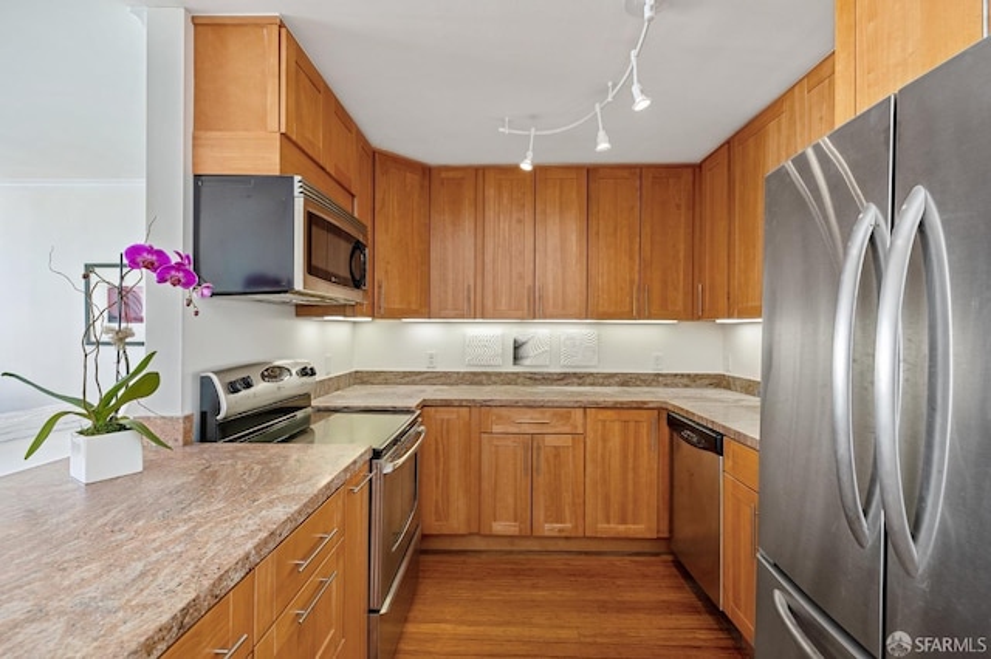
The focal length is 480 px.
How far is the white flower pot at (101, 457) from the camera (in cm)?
122.4
